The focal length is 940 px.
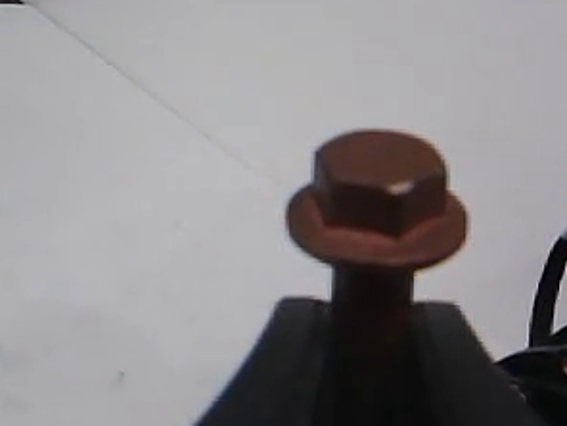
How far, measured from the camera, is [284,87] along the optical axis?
78.1cm

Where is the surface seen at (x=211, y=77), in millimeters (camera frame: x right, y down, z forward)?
(-62, -116, 811)

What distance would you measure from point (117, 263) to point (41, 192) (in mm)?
76

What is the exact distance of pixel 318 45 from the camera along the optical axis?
0.75m

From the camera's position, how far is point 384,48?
2.385 feet

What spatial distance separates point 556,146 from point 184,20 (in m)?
0.33

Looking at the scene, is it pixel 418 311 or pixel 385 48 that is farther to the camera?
pixel 385 48

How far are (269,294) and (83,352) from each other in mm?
170

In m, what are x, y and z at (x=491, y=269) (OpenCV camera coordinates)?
(0.166, 0.045, 0.754)

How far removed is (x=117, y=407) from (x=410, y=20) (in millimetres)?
360

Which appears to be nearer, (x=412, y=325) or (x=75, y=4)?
(x=412, y=325)

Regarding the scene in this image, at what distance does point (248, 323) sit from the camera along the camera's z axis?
64.2cm

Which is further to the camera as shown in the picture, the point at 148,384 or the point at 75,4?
the point at 75,4

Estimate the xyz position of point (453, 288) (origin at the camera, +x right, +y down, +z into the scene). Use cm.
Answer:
(13.9, 6.2, 77.5)

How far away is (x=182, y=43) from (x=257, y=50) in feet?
0.24

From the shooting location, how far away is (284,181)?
0.81 m

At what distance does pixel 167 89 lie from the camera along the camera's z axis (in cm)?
83.5

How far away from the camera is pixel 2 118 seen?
27.87 inches

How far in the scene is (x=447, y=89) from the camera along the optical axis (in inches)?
28.11

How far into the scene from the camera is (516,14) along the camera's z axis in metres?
0.67

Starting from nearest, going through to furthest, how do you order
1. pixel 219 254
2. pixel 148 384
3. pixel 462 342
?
pixel 462 342 < pixel 148 384 < pixel 219 254

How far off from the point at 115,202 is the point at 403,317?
599 millimetres

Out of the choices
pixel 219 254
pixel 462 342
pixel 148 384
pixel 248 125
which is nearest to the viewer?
pixel 462 342
